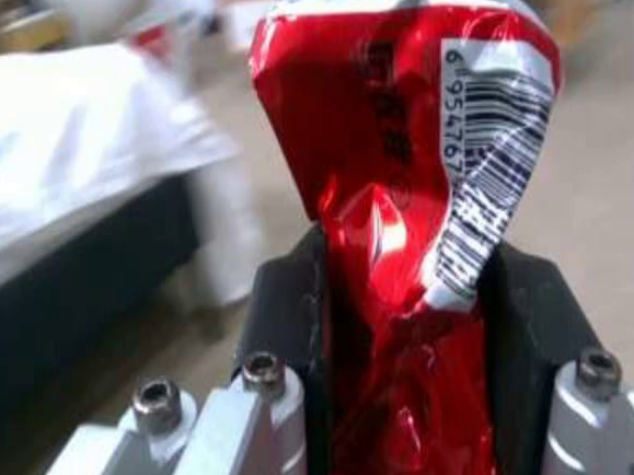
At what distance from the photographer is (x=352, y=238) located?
0.115 meters

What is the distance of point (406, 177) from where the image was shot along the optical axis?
10.9 centimetres

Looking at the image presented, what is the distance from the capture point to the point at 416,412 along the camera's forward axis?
0.365 ft

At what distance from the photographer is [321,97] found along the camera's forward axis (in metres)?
0.108

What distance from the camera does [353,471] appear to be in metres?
0.113

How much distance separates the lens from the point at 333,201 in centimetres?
11.8

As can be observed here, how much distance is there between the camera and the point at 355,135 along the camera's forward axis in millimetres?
110

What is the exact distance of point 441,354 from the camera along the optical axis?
0.360 ft
